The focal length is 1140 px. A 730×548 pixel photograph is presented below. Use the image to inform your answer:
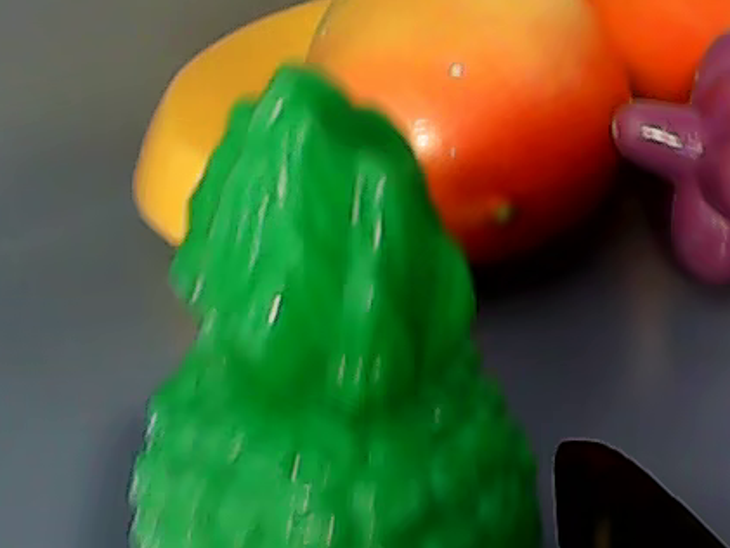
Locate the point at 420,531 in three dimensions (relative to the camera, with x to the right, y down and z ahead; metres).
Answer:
(0.005, 0.022, 0.098)

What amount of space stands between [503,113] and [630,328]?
45 mm

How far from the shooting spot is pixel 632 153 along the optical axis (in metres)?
0.192

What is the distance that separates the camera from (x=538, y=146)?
0.190 meters

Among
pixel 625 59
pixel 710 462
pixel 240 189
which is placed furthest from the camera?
pixel 625 59

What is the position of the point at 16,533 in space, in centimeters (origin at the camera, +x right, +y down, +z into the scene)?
(-5.2, 3.9, 17.2)

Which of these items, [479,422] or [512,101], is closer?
[479,422]

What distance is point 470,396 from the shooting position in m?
0.104

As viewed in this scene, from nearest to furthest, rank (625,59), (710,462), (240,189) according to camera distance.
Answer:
(240,189) → (710,462) → (625,59)

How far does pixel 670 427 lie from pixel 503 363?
1.30 inches

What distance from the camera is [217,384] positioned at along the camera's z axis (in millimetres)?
103

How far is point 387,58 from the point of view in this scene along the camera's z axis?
192mm

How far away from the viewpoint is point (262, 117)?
0.091m

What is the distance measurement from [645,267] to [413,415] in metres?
0.128

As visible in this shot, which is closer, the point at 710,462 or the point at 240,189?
the point at 240,189

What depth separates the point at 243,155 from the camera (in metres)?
0.092

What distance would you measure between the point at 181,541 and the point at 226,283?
26 millimetres

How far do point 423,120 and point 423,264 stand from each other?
0.306 feet

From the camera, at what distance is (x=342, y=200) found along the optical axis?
0.295ft

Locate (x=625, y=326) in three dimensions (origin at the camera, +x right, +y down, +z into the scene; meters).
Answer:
(0.046, 0.009, 0.201)

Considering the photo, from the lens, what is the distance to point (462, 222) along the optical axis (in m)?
0.190

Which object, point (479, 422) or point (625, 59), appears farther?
point (625, 59)
